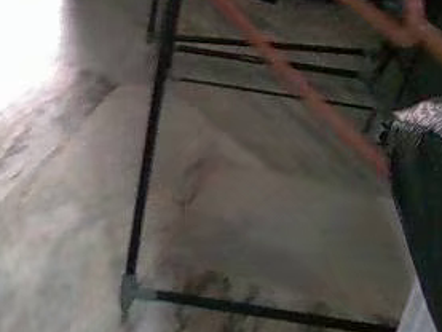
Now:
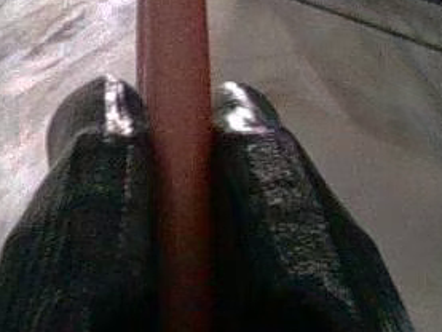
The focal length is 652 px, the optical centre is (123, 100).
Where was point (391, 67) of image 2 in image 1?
[283, 122]
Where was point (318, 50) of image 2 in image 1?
[225, 120]
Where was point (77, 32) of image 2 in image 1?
[29, 143]
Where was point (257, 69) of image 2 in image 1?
[183, 144]
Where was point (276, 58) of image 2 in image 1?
[196, 132]
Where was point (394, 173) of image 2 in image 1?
[315, 199]
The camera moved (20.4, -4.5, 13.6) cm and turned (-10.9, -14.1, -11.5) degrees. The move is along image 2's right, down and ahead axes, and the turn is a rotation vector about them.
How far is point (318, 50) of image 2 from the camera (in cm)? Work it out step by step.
In image 1: (225, 120)
Lens distortion: small
With the camera's turn undone = (225, 120) rotated by (10.9, 14.1, 11.5) degrees = (407, 31)
Parallax in x = 407 - 318 = 89 px
Pixels from centre = 407 - 123 = 284 px
Depth = (focal length * move right - pixels from centre * move ahead) / parallax = (652 * 20.4 - 284 * 13.6) / 89 = (13300.8 - 3862.4) / 89 = 9438.4 / 89 = 106.0 cm
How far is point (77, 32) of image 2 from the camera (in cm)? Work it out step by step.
In image 1: (29, 143)
Lens distortion: small
With the camera's turn undone = (29, 143) rotated by (10.9, 14.1, 11.5) degrees = (196, 15)
Parallax in x = 196 - 77 = 119 px
Pixels from centre = 196 - 123 = 73 px
Depth = (focal length * move right - pixels from centre * move ahead) / parallax = (652 * 20.4 - 73 * 13.6) / 119 = (13300.8 - 992.8) / 119 = 12308 / 119 = 103.4 cm
